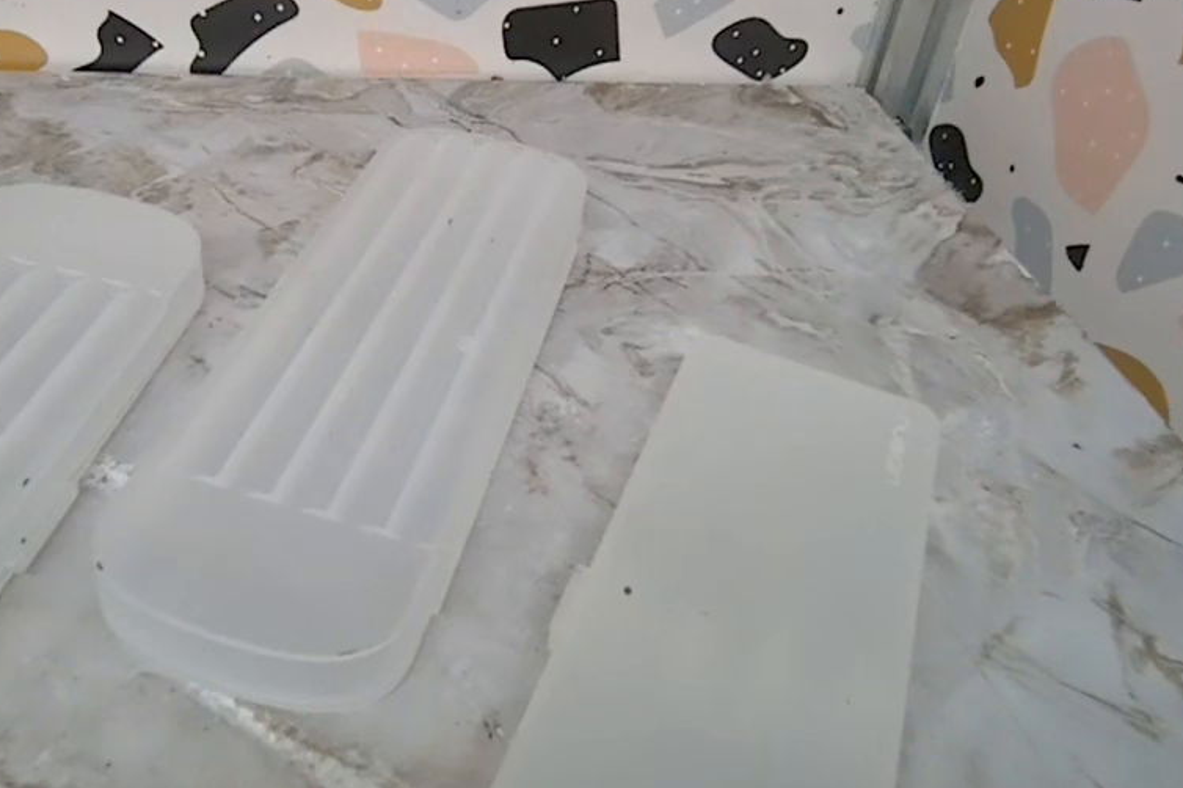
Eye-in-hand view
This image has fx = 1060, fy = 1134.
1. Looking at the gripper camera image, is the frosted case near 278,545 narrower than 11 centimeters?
Yes.
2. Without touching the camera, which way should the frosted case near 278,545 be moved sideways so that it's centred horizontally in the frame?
Right.
